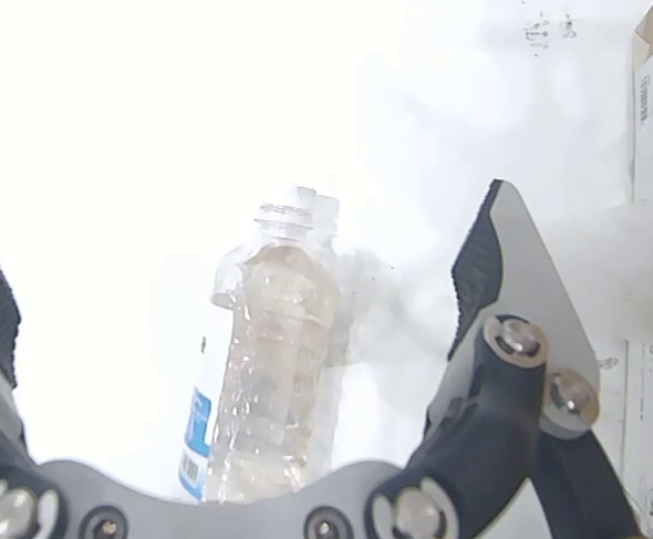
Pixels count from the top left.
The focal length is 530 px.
<question>Depth to the spot at pixel 254,213, please. (in centimetres) A rough figure will do.</question>
<answer>That's 32cm.</answer>
<question>Find the depth of the spot at pixel 184,28. (in centimetres) A rough figure will do.</question>
<answer>Approximately 32cm.</answer>
<question>In this picture, how far from the camera is the spot at pixel 464,506? (in centimetres) A rough figure will do.</question>
<answer>It's about 7cm away.</answer>
<question>The spot at pixel 301,123: less than 20cm from camera? (yes/no)</question>
<answer>No</answer>
<question>Is the spot at pixel 650,486 less than 10cm from the camera? (yes/no)</question>
<answer>No</answer>
<question>How far from the camera would you say the spot at pixel 174,482 is? (in centimetres) A rough figure will do.</question>
<answer>I'd estimate 34cm.</answer>
<question>How far is the spot at pixel 464,506 from the spot at pixel 184,28? (in centimetres) A rough figure will do.</question>
<answer>~33cm</answer>
<question>Length of the straight line joining the spot at pixel 174,482 and the spot at pixel 254,213? (in centimetres) A rough figure will do.</question>
<answer>Close to 17cm.</answer>
